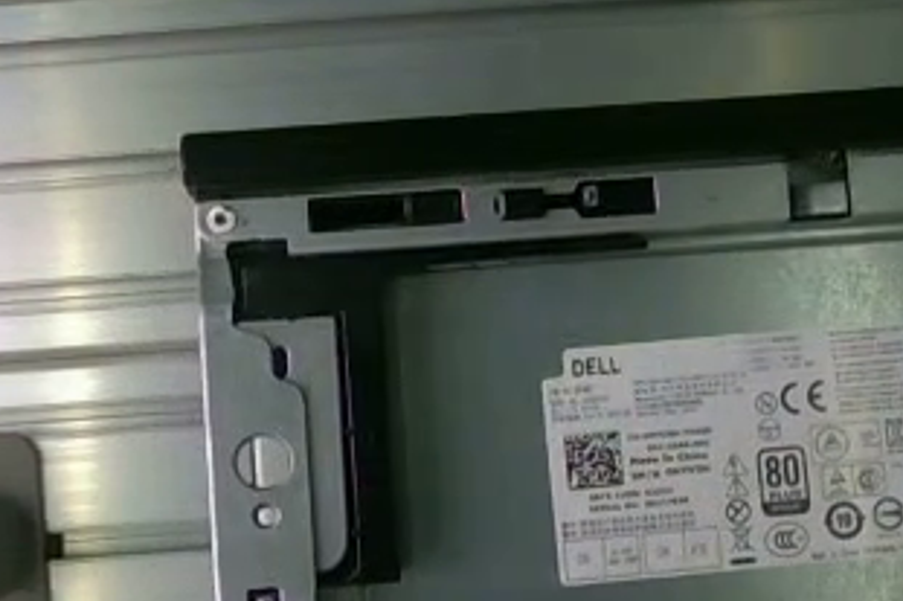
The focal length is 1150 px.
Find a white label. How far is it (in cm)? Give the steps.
Pixel: (794, 448)
Edges: (751, 335), (772, 563)
Size in the image = √((772 - 751)² + (563 - 335)²) = 229 px
Physical size ≈ 4.1 cm
Depth = focal length × physical size / size in the image = 1150 × 4.1 / 229 = 20.6 cm
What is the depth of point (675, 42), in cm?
37.2
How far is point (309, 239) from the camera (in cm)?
20.0
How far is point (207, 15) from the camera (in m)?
0.37
